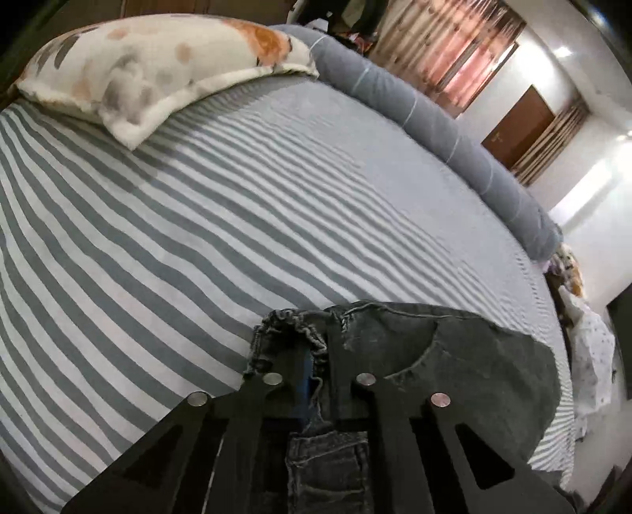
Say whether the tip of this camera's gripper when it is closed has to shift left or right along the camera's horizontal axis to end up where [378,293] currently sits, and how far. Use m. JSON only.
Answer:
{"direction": "right", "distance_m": 0.048}

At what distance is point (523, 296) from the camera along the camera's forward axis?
1.376ft

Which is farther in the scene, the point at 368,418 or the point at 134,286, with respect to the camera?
the point at 134,286

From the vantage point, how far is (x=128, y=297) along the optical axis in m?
0.10

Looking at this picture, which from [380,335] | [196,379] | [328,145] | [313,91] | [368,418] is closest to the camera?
[368,418]

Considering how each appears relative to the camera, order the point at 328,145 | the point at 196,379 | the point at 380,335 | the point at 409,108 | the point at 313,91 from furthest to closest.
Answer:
the point at 409,108 > the point at 313,91 > the point at 328,145 > the point at 380,335 > the point at 196,379

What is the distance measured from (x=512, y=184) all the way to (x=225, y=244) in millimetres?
1046

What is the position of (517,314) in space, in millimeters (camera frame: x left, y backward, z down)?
(-387, -342, 90)

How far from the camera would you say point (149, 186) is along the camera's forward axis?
0.439 feet

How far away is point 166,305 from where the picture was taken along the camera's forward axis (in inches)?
4.18

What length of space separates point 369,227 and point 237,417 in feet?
0.66

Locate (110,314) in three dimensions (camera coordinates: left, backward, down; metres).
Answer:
(0.103, -0.087, 0.024)

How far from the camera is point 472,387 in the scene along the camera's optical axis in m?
0.17

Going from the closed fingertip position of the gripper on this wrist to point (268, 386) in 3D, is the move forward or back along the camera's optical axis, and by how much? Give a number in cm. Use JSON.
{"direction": "back", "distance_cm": 6.2}

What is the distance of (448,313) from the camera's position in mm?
201

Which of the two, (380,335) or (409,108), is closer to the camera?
(380,335)

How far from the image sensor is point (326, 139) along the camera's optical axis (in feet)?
0.98

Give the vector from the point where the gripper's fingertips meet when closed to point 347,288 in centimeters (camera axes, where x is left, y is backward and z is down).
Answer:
(-2.2, -4.0, -2.0)

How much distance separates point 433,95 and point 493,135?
1.04 meters

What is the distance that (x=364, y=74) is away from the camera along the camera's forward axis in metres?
0.55

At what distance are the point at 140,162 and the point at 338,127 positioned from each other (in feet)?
1.02

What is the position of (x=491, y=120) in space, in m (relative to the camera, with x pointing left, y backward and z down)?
(-2.362, -2.183, -1.988)

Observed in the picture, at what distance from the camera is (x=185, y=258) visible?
4.89 inches

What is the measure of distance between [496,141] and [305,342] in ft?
12.59

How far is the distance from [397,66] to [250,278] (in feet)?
10.86

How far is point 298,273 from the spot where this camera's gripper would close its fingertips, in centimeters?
4.3

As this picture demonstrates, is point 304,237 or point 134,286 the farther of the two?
point 304,237
